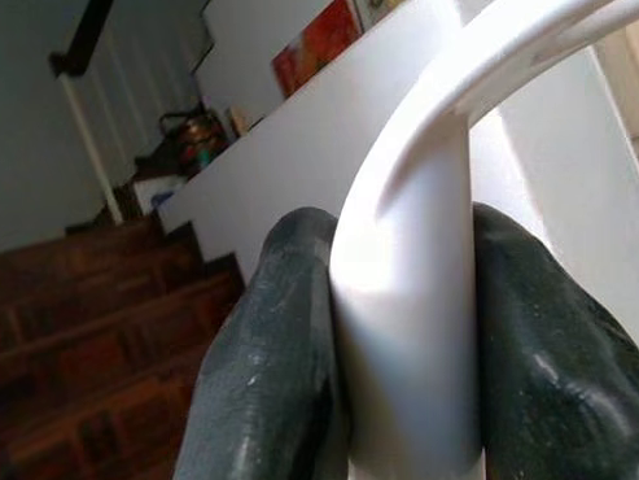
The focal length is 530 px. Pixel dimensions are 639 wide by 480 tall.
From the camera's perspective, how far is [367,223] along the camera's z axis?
0.224ft

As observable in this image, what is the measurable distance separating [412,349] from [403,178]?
0.02 meters

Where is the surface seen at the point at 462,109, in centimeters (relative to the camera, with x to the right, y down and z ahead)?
(1.9, -1.7, 6.7)

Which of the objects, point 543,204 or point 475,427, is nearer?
point 475,427

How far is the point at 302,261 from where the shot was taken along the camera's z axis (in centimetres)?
7.5

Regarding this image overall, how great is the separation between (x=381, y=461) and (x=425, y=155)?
0.04 meters

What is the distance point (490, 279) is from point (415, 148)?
1.9cm

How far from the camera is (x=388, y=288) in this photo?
0.220 feet

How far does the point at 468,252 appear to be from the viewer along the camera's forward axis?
0.07 meters

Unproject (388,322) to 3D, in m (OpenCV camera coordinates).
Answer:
(0.009, 0.011, 0.067)

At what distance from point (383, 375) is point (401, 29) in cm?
93.3

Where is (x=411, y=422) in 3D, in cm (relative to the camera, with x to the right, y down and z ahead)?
(1.2, 2.4, 6.9)

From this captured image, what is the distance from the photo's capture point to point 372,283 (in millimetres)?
68

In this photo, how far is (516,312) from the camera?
0.06 metres

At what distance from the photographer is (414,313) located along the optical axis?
6.7cm

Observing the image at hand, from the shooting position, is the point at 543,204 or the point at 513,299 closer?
the point at 513,299

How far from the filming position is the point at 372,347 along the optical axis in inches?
2.67

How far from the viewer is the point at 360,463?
7.3cm
